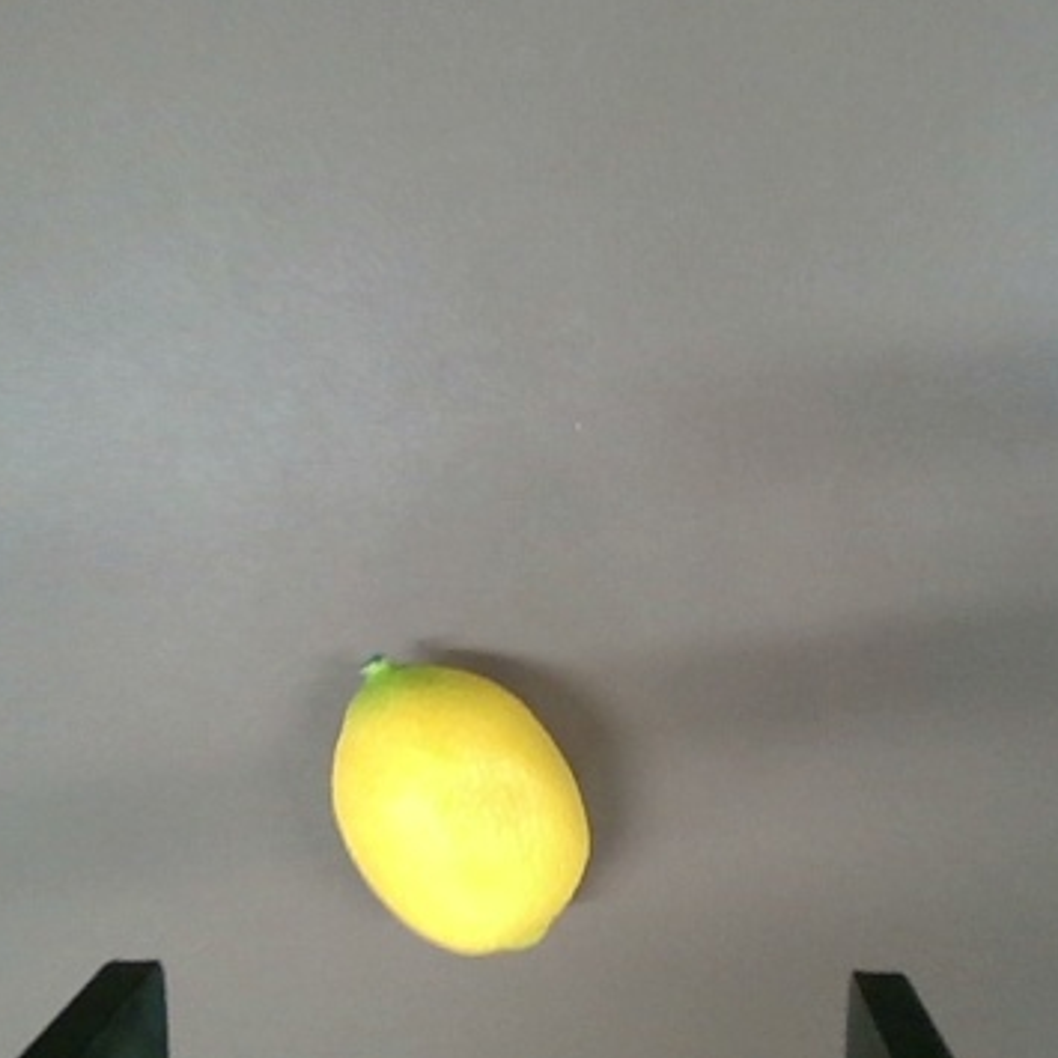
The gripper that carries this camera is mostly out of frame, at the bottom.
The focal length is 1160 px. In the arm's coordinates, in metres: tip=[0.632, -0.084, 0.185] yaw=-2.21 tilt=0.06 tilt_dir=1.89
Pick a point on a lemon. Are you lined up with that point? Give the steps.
Lemon: at (457, 794)
Where the gripper would land: (566, 724)
Gap right in the image ≈ -0.028 m
Gap up in the image ≈ -0.008 m
Image right, in the arm's axes = (cos(yaw), sin(yaw)) = (cos(-2.21), sin(-2.21)) = (-0.597, -0.803)
Image up, in the arm's axes = (-sin(yaw), cos(yaw)) = (0.803, -0.597)
Move = gap right × image right + gap up × image up = -0.028 × (-0.597, -0.803) + (-0.008) × (0.803, -0.597) = (0.010, 0.027) m
Target = tip + move = (0.632, -0.084) + (0.010, 0.027) = (0.642, -0.057) m
Distance to move = √(0.010² + 0.027²) = 0.029 m
Lined up (within 0.02 m)? 0.029 ≥ 0.02, so no
